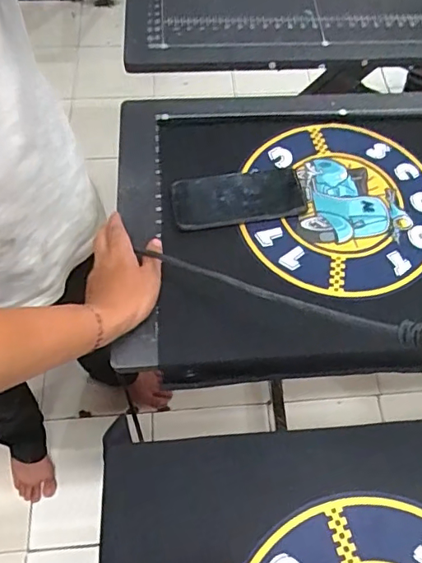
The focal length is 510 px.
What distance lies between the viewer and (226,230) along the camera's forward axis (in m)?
0.621

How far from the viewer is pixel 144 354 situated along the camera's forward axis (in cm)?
54.2

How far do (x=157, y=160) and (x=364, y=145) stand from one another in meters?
0.279

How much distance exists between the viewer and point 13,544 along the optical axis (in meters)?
1.266

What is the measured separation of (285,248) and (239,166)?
0.424ft

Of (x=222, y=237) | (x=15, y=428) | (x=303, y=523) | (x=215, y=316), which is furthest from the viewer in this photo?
(x=15, y=428)

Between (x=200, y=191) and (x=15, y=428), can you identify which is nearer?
(x=200, y=191)

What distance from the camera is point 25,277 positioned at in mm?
626

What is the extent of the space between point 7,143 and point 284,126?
1.185 feet

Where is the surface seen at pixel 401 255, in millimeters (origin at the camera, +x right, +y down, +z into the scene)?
(227, -31, 595)

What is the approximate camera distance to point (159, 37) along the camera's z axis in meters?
0.848

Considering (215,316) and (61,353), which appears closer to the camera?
(61,353)

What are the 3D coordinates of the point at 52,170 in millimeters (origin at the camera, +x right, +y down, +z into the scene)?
(-177, -124, 594)

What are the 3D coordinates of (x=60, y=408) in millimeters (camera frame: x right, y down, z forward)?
(-410, 350, 1426)

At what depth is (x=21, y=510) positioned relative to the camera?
4.279 feet

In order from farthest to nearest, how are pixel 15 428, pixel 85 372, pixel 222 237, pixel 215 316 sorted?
pixel 85 372
pixel 15 428
pixel 222 237
pixel 215 316

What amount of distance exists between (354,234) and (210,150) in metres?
0.221

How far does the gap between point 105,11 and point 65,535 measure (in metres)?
2.238

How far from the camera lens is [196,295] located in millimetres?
567

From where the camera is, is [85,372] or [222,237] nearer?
[222,237]

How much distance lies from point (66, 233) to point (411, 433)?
0.465 m

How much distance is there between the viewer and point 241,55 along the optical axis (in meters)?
0.799

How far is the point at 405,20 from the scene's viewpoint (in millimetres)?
821
